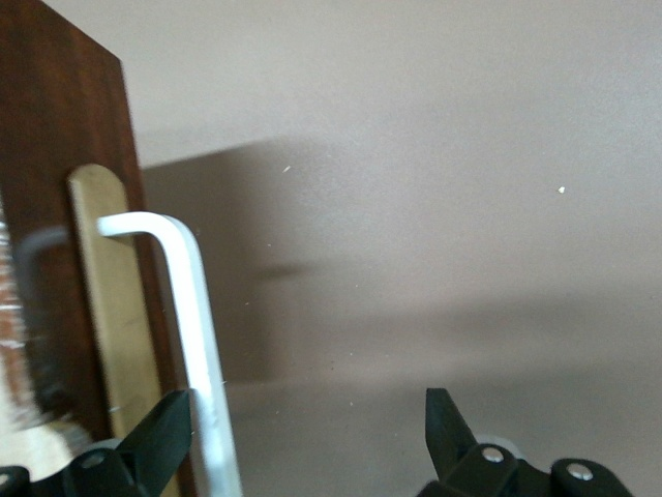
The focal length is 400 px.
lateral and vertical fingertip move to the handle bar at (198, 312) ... 0.040 metres to the left, 0.042 metres up.
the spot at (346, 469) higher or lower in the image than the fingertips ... Lower.
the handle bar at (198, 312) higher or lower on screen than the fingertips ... Higher.
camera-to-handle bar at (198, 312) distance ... 0.149 metres.
